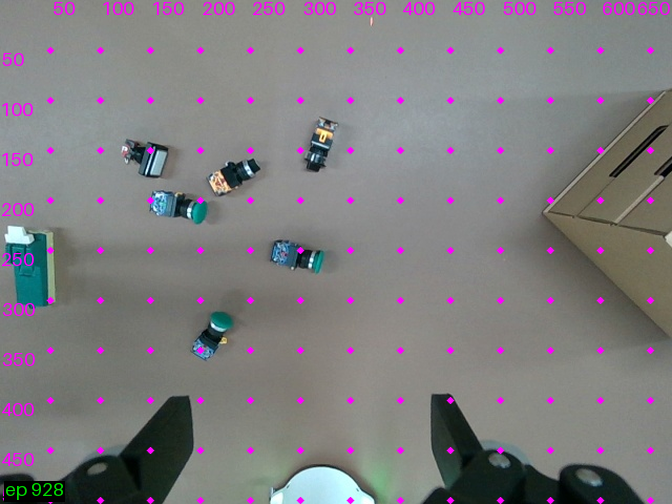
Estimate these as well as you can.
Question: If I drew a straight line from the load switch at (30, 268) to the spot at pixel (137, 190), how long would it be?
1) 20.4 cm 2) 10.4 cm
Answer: 1)

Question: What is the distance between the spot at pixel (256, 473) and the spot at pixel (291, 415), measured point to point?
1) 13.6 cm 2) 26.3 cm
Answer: 1)

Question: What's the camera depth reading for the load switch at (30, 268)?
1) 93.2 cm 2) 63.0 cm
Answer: 2)

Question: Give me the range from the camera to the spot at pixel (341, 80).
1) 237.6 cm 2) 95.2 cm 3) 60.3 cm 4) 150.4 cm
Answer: 3)

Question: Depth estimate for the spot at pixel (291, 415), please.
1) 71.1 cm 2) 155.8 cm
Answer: 1)

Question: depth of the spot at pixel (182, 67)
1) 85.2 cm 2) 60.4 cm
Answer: 2)

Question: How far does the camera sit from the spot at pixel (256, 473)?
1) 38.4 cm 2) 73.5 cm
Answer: 2)

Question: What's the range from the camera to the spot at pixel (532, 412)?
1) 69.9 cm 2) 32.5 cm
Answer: 1)

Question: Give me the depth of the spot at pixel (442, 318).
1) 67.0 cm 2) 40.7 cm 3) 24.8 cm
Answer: 1)

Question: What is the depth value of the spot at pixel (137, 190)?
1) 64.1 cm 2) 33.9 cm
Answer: 1)

